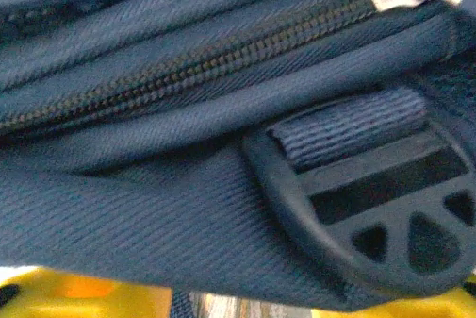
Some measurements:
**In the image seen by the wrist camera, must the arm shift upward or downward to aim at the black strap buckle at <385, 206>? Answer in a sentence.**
In this camera frame, the fingers aim at the black strap buckle at <385, 206> once they move up.

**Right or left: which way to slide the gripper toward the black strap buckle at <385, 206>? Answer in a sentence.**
Horizontally, the black strap buckle at <385, 206> is offset from the gripper to the right.

